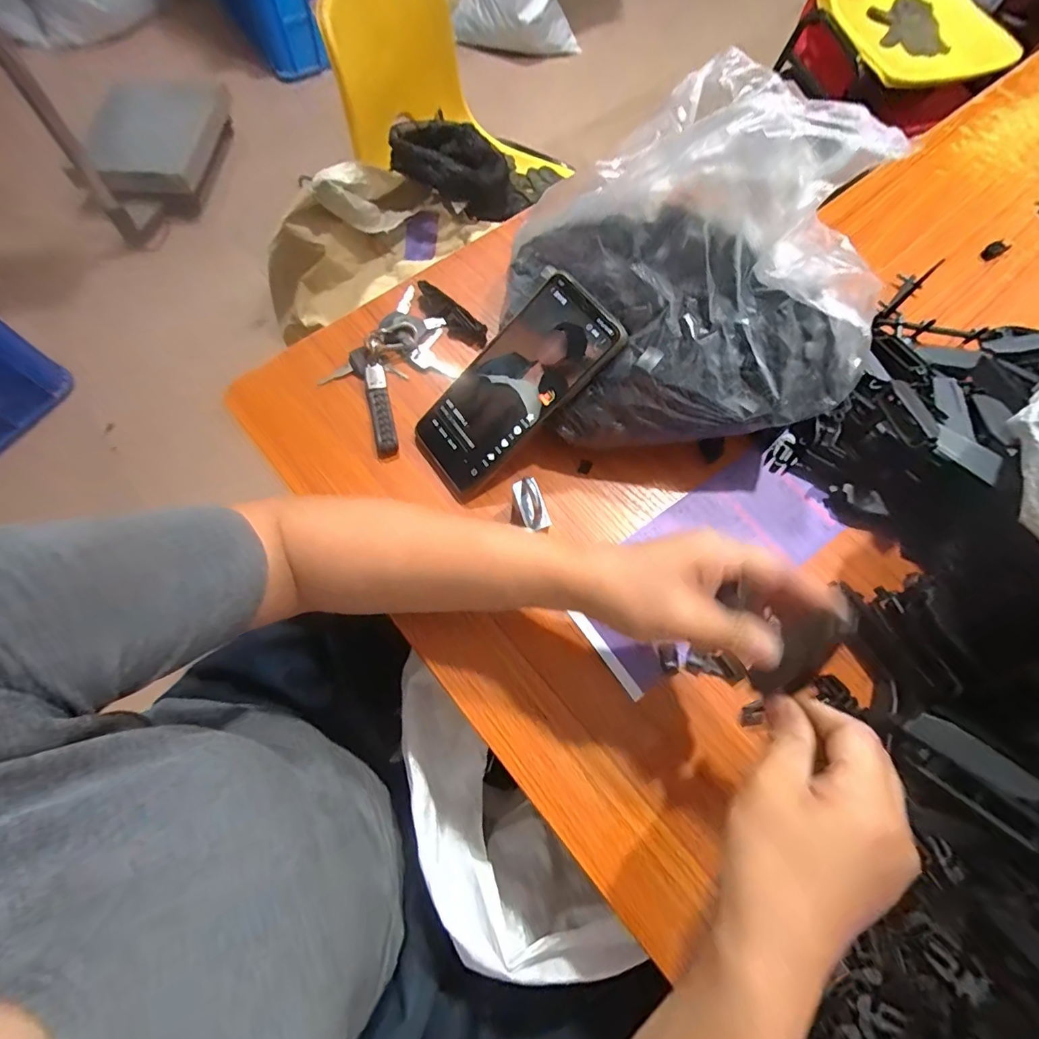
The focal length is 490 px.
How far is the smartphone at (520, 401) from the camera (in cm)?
37.1
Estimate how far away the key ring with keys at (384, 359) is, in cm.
42.1
